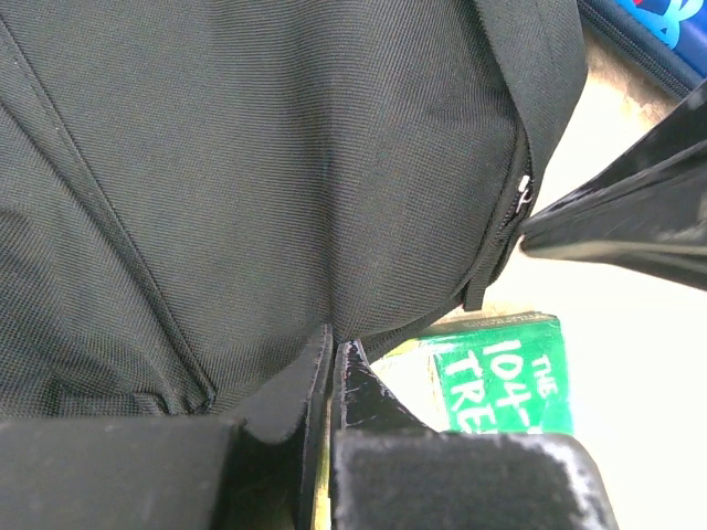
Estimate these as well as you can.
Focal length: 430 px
- please estimate depth for pixel (155,262)
Answer in millimetres. Format: JSON
- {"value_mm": 156}
- Figure out whether pixel (396,117) or pixel (675,240) is nearer the camera. Format: JSON
- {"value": "pixel (675,240)"}
- How far into the scene is pixel (301,62), counting from the camera? Answer in millimetres. Format: JSON
- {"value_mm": 152}
- What's the range from the camera to pixel (120,269)? Answer in millimetres. Format: JSON
- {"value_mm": 148}
- Which of pixel (306,33) or pixel (358,381) is the shorter distance from the camera? Format: JSON
- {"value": "pixel (358,381)"}
- I want to know how far pixel (306,33) is from pixel (675,240). Answer in millimetres. Format: JSON
- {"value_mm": 130}
- Using depth, how far is pixel (155,262) from pixel (120,269)? Answer in millimetres. Format: JSON
- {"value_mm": 12}
